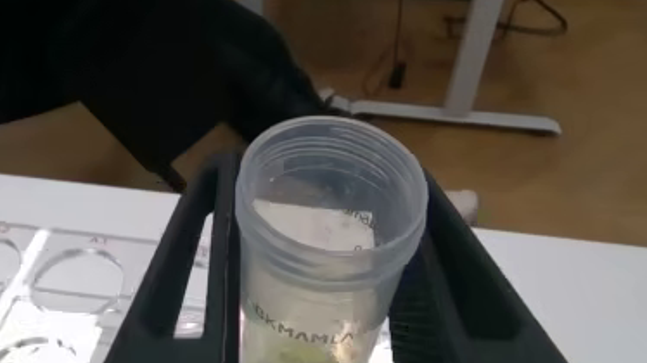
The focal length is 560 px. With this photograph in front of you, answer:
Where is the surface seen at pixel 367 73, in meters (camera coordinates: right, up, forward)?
(0.139, 0.351, 1.862)

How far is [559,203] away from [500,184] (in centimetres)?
14.3

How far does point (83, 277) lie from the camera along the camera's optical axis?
0.842ft

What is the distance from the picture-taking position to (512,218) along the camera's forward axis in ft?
4.55

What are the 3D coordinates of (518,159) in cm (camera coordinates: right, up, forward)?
(51.5, 5.7, 156.2)

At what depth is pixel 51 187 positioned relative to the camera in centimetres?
30.9

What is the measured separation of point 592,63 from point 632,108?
0.28 m

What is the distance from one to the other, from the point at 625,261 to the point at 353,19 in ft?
6.45

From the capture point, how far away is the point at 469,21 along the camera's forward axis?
4.768 feet

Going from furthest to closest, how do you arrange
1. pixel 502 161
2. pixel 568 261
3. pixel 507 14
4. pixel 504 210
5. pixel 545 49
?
pixel 507 14 → pixel 545 49 → pixel 502 161 → pixel 504 210 → pixel 568 261

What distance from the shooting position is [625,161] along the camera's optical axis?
1591 mm

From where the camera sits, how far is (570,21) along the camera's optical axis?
224.1 centimetres

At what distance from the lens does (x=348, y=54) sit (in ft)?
6.38

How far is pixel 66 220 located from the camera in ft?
0.96

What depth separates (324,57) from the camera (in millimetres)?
1923

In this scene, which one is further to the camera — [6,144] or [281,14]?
[281,14]

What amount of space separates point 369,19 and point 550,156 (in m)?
0.91

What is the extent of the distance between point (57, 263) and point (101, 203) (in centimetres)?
5.0

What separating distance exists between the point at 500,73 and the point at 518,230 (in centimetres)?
73.5

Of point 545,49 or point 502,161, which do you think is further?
point 545,49

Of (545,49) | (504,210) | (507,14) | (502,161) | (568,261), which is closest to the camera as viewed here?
(568,261)

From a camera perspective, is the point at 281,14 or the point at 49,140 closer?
the point at 49,140

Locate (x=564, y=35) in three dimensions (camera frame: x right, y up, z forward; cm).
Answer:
(87.0, 53.0, 214.8)
